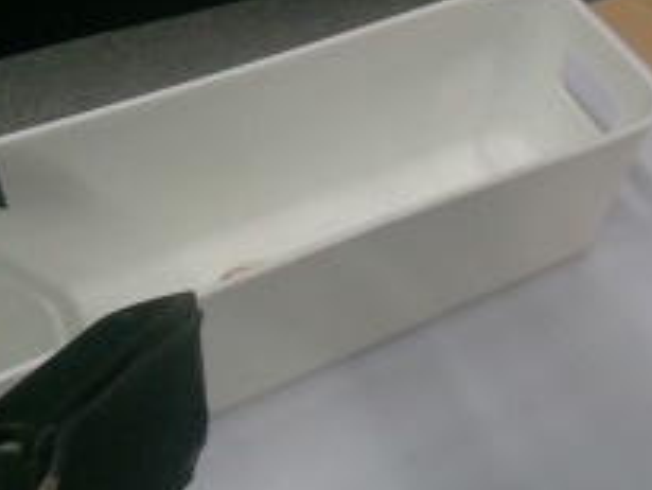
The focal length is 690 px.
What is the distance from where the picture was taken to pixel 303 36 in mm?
1485

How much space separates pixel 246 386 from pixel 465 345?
0.322ft

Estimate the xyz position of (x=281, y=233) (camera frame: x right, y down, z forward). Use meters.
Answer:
(-0.021, -0.005, 0.353)

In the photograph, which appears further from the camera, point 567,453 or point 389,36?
point 389,36

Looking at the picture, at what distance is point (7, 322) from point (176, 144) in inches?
3.93

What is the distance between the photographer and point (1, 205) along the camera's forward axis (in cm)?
25.2

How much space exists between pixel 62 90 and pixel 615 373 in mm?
1367

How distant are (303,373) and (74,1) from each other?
113.0 cm

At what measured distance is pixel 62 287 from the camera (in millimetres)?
333

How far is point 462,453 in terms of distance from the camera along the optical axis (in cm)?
27.9

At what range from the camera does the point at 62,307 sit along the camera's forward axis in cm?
33.4

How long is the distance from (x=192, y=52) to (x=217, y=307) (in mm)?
1337

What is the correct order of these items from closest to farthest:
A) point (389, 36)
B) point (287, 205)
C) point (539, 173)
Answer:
1. point (539, 173)
2. point (389, 36)
3. point (287, 205)

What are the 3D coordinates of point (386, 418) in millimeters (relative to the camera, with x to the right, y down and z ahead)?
(26, 74, 291)

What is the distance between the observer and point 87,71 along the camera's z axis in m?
1.475

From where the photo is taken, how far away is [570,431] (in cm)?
27.9

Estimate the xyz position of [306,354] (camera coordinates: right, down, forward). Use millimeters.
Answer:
(-7, 45, 284)

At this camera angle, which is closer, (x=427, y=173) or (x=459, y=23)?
(x=459, y=23)

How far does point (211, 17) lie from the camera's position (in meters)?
1.539

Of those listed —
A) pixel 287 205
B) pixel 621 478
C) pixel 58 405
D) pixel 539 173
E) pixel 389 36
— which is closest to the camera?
pixel 58 405

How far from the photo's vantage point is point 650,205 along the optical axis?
1.119ft

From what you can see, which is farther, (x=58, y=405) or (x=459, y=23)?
(x=459, y=23)

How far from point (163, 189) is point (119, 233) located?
31 mm
